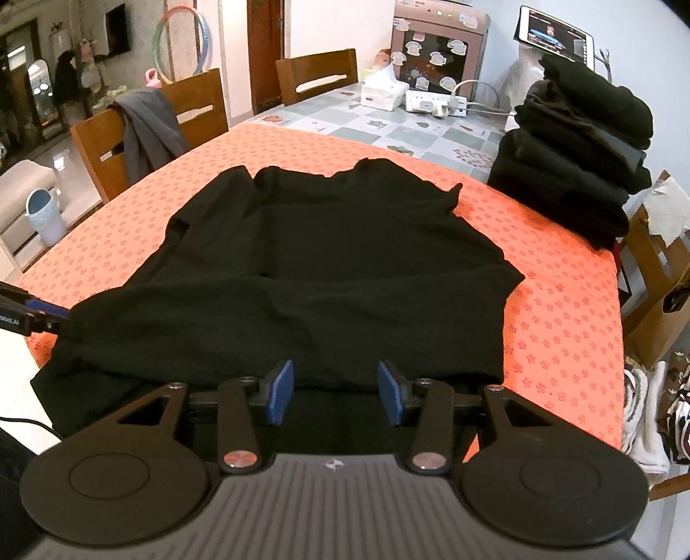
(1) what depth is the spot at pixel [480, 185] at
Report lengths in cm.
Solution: approximately 48.2 cm
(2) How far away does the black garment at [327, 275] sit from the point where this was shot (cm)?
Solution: approximately 32.9 cm
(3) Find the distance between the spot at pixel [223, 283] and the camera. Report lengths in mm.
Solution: approximately 292 mm
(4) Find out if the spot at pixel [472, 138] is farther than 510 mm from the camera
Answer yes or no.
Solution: yes
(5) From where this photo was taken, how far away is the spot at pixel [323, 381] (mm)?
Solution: approximately 248 mm
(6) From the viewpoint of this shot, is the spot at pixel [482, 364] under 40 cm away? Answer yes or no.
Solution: yes
